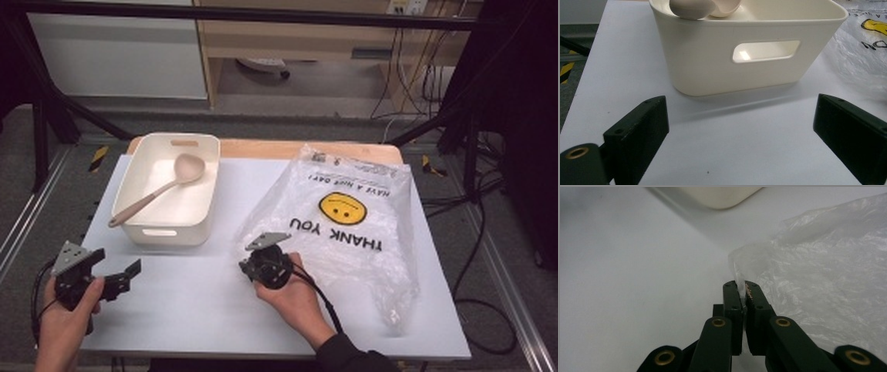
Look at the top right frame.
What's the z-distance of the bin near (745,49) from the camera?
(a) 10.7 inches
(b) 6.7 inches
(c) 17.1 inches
a
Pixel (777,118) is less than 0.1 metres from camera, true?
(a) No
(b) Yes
a
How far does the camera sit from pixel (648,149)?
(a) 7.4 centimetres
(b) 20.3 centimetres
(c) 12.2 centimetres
a
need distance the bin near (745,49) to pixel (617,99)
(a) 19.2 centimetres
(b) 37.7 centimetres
a
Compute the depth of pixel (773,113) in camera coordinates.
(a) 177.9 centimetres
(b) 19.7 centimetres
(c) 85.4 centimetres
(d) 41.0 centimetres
b
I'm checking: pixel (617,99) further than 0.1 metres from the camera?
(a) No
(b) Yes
b
